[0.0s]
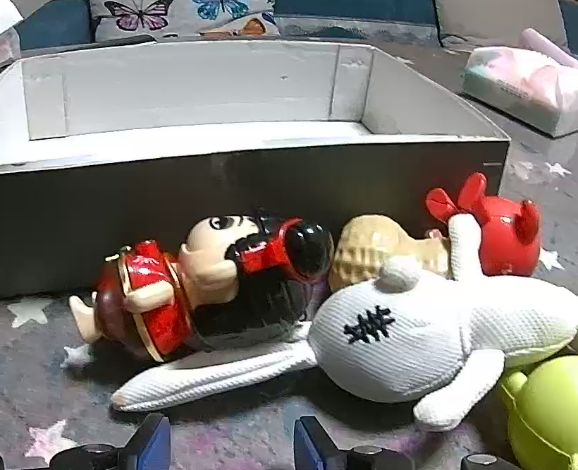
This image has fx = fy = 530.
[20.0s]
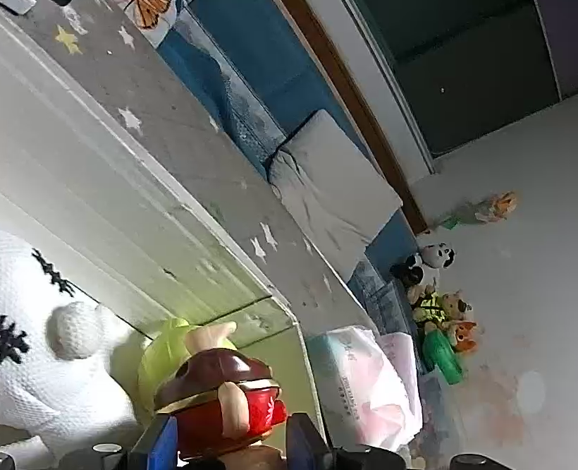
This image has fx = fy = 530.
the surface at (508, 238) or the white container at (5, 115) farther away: The surface at (508, 238)
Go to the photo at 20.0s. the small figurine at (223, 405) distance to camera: 6.0 in
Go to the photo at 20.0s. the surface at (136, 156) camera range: 7.7 in
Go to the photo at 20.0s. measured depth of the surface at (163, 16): 54.8 in
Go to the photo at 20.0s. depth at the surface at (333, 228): 83.6 in
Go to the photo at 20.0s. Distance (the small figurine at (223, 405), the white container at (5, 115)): 5.0 in
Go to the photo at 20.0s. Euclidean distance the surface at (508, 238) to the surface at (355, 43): 50.0 in
